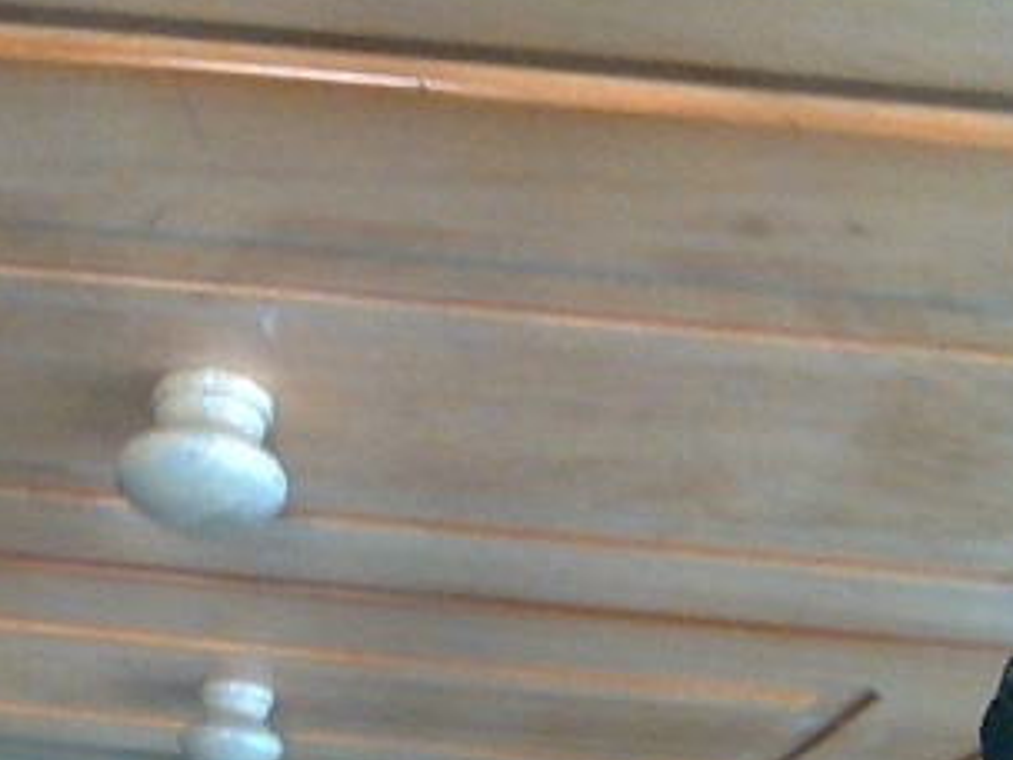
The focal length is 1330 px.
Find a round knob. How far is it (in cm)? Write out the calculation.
Position in the image: (201, 478)
Opposite edges: (183, 375), (212, 532)
Size in pixels = √((212 - 183)² + (532 - 375)²) = 160 px
Real size ≈ 2.3 cm
Distance = focal length × real size / size in pixels = 1330 × 2.3 / 160 = 19.1 cm
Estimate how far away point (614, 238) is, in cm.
15.7
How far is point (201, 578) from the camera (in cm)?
26.7
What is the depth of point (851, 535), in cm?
22.0
